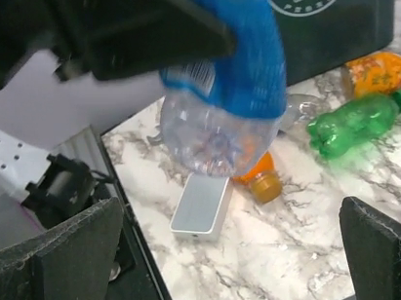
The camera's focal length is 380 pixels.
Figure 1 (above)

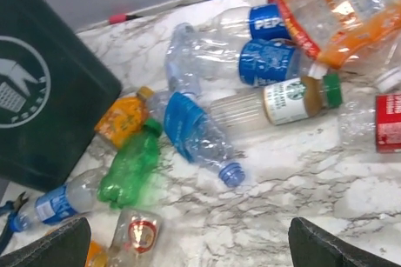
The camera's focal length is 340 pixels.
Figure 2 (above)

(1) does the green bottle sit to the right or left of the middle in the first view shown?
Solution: right
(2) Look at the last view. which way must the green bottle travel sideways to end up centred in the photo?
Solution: right
